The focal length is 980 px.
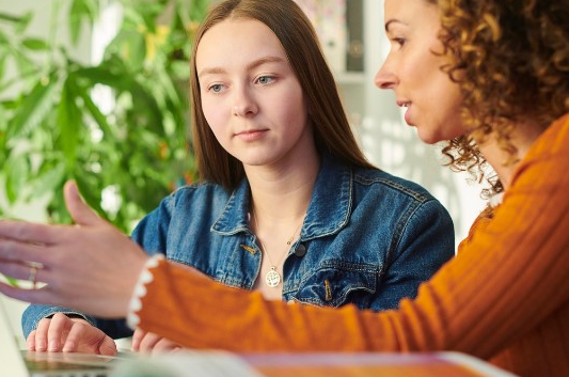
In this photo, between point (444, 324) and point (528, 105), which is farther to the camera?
point (528, 105)

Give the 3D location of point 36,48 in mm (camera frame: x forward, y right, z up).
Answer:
(2996, -759, 429)

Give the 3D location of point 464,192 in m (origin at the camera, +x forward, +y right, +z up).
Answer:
(3.21, 0.58, -0.01)

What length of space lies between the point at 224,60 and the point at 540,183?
33.6 inches

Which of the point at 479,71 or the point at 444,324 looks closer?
the point at 444,324

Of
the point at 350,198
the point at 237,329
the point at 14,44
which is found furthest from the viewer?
the point at 14,44

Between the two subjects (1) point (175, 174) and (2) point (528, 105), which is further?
(1) point (175, 174)

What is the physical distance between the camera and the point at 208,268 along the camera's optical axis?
1720mm

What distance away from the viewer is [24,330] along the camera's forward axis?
1.68 meters

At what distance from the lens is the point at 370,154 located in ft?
11.7

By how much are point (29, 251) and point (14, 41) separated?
9.11 feet

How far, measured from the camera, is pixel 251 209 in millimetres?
1758

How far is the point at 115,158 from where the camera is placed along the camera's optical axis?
295cm

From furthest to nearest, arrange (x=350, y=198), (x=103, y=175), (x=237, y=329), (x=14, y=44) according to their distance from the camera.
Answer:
(x=14, y=44) → (x=103, y=175) → (x=350, y=198) → (x=237, y=329)

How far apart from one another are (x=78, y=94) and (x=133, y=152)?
37 cm

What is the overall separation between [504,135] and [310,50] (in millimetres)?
627

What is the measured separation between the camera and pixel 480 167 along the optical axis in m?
1.45

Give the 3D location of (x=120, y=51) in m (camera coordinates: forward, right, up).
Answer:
(3.13, -0.53, 0.44)

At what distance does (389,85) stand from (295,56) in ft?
1.42

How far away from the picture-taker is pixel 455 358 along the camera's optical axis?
28.8 inches

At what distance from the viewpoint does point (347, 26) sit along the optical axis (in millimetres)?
3557

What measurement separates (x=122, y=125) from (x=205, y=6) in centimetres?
48

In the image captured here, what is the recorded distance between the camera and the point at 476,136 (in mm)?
1143
